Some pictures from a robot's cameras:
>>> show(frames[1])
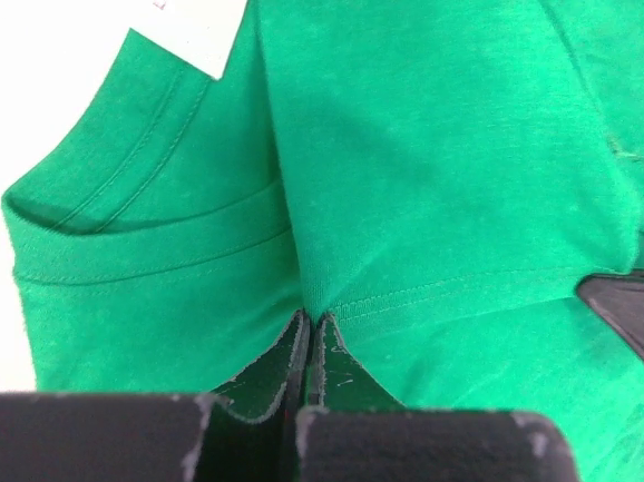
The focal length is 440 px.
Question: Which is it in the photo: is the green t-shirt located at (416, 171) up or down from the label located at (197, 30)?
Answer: down

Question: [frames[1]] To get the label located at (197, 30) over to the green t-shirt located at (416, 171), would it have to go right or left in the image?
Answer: right

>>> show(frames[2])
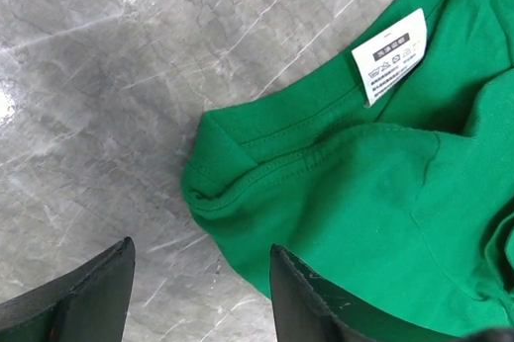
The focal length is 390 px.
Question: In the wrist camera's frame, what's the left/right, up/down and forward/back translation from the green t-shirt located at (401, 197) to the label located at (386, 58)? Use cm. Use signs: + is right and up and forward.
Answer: (-1.9, 5.7, -2.8)

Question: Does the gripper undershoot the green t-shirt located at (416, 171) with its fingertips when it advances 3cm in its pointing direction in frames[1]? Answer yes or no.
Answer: yes

